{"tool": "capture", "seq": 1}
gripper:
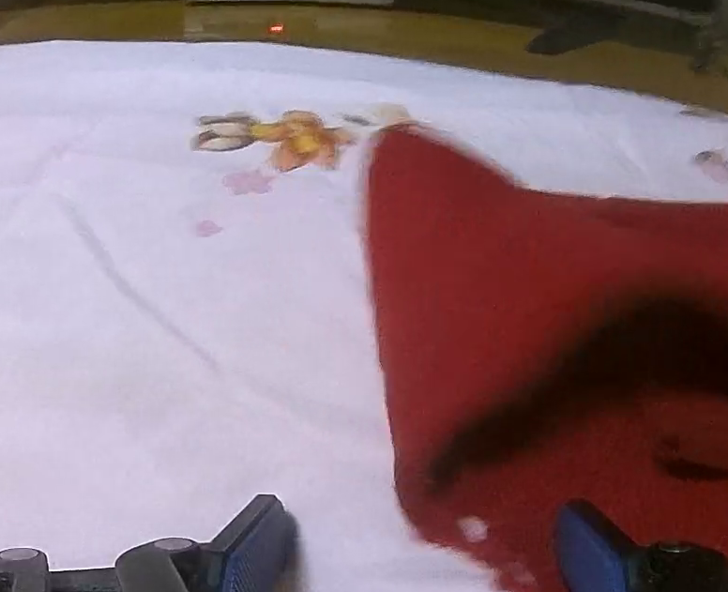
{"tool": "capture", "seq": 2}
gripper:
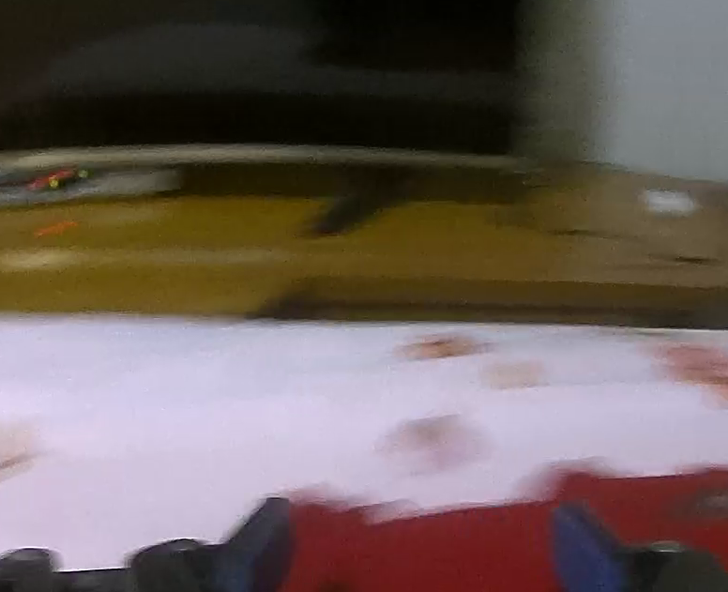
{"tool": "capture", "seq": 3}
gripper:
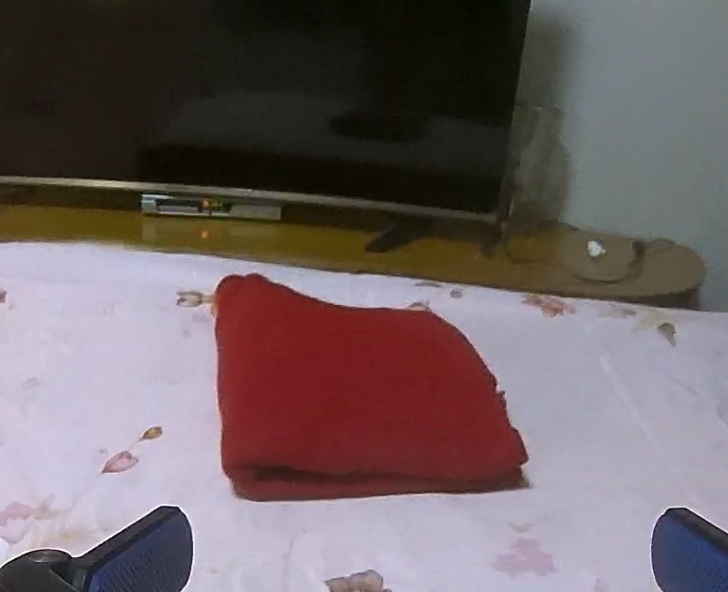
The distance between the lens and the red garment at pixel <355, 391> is 574 millimeters.
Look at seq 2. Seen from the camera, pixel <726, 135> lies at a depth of 1000 millimeters.
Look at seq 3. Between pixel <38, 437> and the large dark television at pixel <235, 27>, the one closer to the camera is pixel <38, 437>.
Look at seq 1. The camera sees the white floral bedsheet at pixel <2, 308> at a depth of 199 millimeters.
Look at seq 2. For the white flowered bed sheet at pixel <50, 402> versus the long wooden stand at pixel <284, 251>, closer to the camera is the white flowered bed sheet.
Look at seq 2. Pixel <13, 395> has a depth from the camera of 276 millimeters.
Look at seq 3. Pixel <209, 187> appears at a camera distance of 1286 millimeters.
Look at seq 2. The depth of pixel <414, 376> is 313 millimeters.
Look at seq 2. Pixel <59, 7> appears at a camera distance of 659 millimeters.
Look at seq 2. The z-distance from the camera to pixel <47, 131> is 719 millimeters.
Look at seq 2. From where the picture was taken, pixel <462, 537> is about 221 millimeters away.
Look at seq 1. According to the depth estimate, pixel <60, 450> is 159 millimeters from the camera.
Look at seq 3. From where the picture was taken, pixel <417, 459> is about 496 millimeters away.
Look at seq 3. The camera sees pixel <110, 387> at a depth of 555 millimeters.
